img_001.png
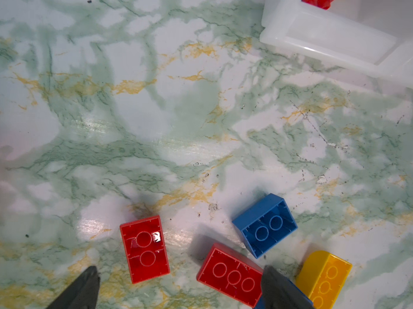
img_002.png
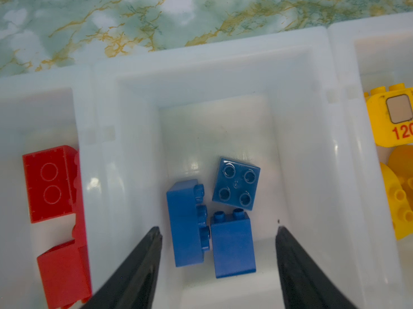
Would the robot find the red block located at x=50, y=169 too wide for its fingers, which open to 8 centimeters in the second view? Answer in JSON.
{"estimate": false}
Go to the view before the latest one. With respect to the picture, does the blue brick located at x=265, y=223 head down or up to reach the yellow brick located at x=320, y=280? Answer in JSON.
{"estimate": "down"}
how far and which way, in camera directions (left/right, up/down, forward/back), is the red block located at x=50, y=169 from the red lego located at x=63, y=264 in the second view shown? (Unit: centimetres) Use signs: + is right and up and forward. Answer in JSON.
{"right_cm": -1.1, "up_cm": 6.7, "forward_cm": 0.1}
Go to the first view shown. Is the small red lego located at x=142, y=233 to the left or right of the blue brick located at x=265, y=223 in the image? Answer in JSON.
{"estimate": "left"}
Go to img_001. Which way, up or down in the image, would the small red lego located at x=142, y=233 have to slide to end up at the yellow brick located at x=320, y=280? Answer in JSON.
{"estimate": "down"}
